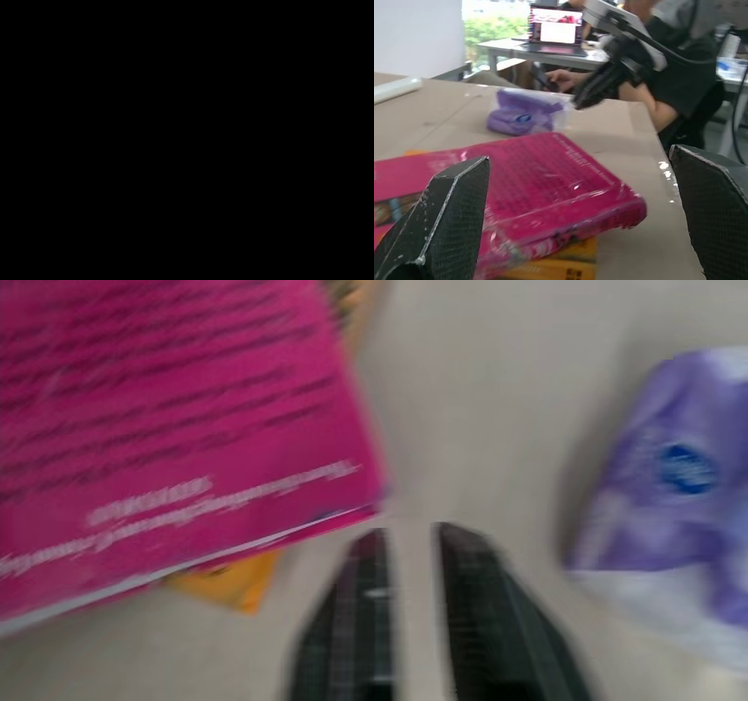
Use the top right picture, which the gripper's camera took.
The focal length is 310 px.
How far is the book @ (537,185) from where the picture was taken? Answer in meters. Number only. -> 0.29
Which object has the greater depth, the spot at (687,0) or the spot at (480,225)? -> spot at (687,0)
Check if the spot at (556,100) is closer to camera than the spot at (559,165). (Y/N) -> N.
How far is the spot at (551,219) from me, looking through this camera? Answer in meters. Number only. -> 0.25
Of the spot at (435,200) and the spot at (484,254), which lies nearer to the camera? -> spot at (435,200)
